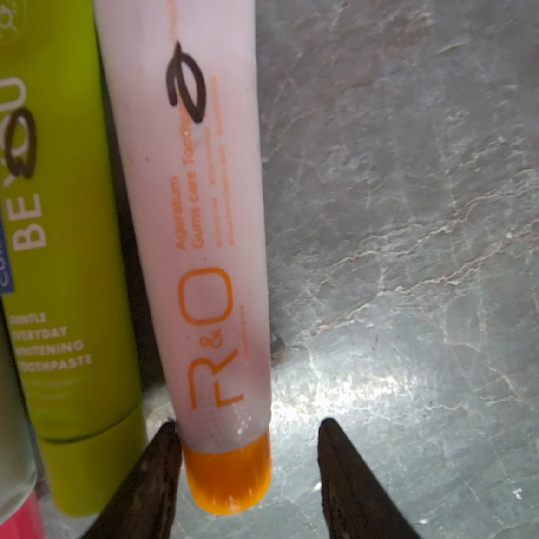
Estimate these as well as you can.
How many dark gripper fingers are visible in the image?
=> Two gripper fingers.
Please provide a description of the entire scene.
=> Several tubes lie side by side on the left of a grey surface with pale veins, including a green one and a pale one with orange lettering and an orange cap. Dark looping marks are drawn on both of these tubes. Two dark gripper fingers extend into view from the bottom, and the right side of the surface is clear.
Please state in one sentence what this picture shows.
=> The picture shows toothpaste tubes lying on a grey, marbled surface, with the dark tips of a gripper visible at the bottom edge.
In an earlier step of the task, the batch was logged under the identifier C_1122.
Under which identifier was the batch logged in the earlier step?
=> The batch was logged under the identifier C_1122.
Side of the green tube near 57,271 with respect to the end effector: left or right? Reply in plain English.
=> In this image, the green tube near 57,271 sits on the gripper's left.
